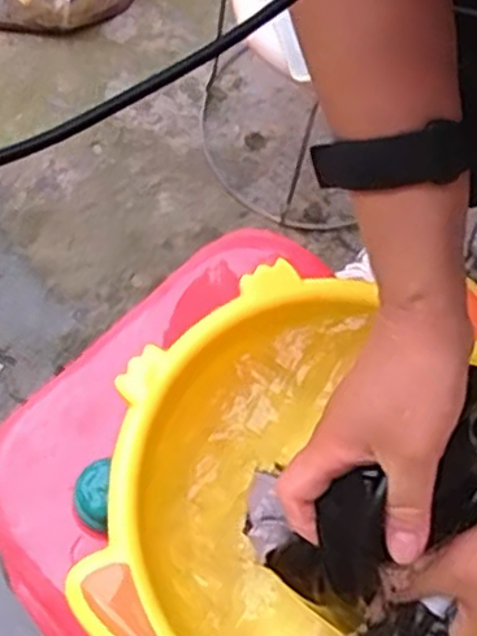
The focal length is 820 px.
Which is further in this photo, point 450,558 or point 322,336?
point 322,336

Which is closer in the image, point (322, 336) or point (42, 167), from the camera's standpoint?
point (322, 336)

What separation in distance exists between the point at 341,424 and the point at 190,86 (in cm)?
89.6

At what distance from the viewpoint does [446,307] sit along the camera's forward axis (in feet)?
1.210

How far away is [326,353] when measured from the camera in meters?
0.532

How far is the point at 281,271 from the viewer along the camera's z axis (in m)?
0.520

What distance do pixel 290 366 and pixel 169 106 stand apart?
765 millimetres

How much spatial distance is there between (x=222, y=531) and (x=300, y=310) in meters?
0.142

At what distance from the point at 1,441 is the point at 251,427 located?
0.170 meters

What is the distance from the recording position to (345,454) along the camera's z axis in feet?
1.313

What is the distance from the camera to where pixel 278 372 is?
528 mm

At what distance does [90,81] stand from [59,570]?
2.801 ft

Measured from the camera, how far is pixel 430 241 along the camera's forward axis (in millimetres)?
363

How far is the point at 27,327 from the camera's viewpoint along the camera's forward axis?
1.075 meters

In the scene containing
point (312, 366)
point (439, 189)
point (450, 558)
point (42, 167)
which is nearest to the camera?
point (439, 189)

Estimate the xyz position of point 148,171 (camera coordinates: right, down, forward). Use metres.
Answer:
(-0.131, -0.215, 1.175)

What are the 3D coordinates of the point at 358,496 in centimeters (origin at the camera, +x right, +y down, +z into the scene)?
(5.8, 8.6, 41.9)

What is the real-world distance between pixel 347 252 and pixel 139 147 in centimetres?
34.2

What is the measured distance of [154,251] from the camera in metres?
1.129

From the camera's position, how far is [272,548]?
0.462 m

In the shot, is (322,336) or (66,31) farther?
(66,31)

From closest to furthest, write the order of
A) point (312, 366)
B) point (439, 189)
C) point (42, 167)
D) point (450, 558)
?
point (439, 189) < point (450, 558) < point (312, 366) < point (42, 167)

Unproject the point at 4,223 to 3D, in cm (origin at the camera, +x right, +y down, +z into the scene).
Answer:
(-32.8, -13.3, 112.6)
